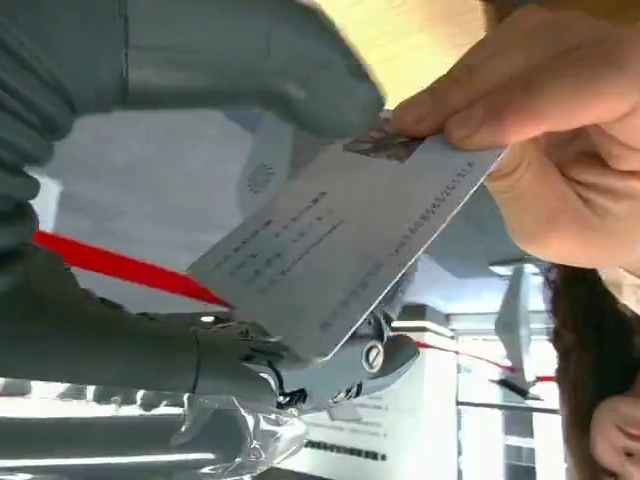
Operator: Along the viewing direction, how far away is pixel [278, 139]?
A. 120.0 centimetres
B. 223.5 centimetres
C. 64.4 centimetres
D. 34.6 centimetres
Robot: A
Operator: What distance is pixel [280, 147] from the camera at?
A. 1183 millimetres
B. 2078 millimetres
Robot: A
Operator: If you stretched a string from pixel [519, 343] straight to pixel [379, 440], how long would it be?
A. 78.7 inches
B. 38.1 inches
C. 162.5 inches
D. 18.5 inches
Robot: A
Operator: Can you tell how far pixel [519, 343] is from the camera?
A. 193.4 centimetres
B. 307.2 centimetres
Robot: B
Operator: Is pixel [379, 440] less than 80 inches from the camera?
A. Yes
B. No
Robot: B
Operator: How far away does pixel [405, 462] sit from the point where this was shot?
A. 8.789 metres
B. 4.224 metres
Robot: B
